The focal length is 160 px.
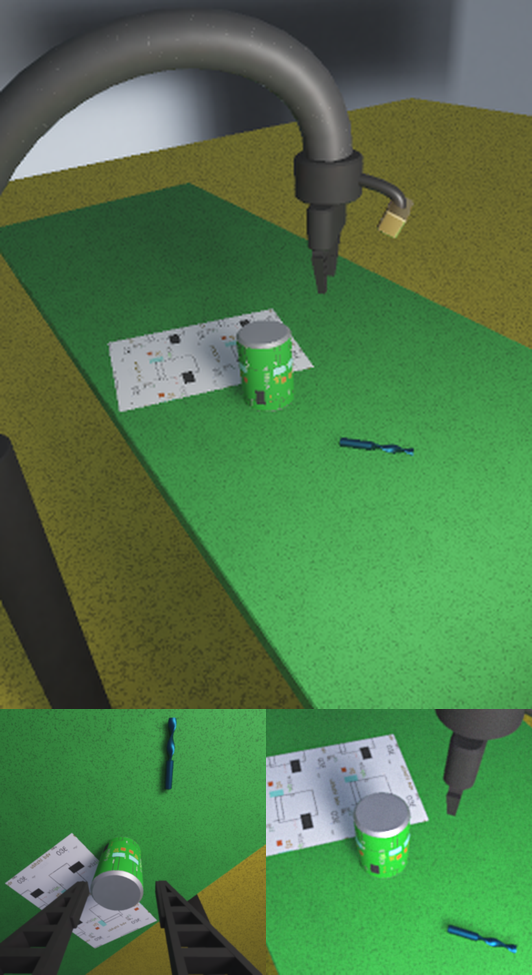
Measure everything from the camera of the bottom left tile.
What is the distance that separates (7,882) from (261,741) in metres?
0.533

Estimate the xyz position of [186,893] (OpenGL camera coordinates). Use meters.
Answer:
(0.120, -0.117, -0.369)

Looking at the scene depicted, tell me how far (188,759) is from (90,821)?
187 mm

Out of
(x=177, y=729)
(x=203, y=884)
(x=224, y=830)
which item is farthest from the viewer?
(x=203, y=884)

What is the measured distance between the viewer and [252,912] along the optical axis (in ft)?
4.528

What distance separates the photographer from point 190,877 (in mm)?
348

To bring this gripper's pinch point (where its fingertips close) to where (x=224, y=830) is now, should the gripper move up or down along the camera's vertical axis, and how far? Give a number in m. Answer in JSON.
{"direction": "up", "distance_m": 0.049}

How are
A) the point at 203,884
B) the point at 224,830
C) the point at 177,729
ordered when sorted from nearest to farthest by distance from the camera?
the point at 177,729
the point at 224,830
the point at 203,884

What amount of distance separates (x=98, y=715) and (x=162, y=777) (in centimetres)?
12.1

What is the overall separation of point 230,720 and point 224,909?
1493 millimetres

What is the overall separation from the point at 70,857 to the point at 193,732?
29.8 centimetres

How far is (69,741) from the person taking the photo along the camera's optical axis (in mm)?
236

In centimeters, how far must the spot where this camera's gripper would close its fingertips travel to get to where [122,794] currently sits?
19.8

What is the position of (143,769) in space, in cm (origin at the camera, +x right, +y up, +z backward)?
(1.7, 11.1, -25.3)

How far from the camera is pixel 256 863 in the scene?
115.2 cm

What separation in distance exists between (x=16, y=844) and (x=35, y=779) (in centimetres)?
13.6

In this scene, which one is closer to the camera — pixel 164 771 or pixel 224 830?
pixel 164 771

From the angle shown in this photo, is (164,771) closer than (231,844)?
Yes

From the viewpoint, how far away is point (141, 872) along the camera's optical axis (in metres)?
0.246

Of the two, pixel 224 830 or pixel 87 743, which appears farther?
pixel 224 830

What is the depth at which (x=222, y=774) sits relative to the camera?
254mm

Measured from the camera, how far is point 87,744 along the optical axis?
0.238m

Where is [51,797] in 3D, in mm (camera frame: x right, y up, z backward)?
(-137, 75, -274)

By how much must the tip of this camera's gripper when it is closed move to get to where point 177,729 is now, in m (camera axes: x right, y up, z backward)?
(0.069, 0.185, -0.125)

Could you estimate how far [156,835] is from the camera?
0.996 feet

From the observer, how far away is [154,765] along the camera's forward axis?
0.250m

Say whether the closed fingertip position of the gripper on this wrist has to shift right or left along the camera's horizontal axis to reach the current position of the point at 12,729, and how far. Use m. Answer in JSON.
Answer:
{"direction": "left", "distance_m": 0.163}
